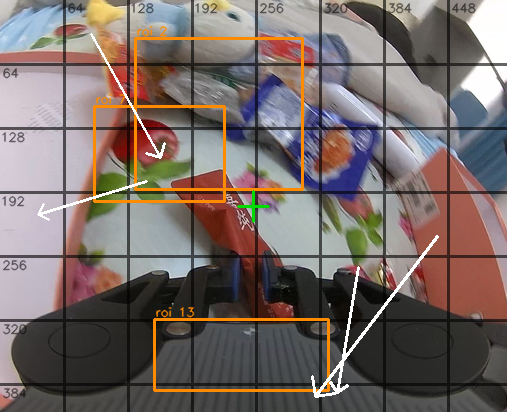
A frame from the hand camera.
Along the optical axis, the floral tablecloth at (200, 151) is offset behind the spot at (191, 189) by 6.8 cm.
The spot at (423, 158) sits 51.7 cm from the camera.
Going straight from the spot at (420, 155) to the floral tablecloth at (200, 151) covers 57.9 cm.
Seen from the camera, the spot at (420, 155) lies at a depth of 52.5 cm.
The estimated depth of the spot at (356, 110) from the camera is 35.7 cm.
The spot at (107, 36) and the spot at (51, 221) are 17.5 cm apart.
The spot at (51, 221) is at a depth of 13.6 cm.
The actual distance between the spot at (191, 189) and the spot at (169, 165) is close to 5.9 cm.
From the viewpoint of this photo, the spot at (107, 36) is 15.7 cm away.
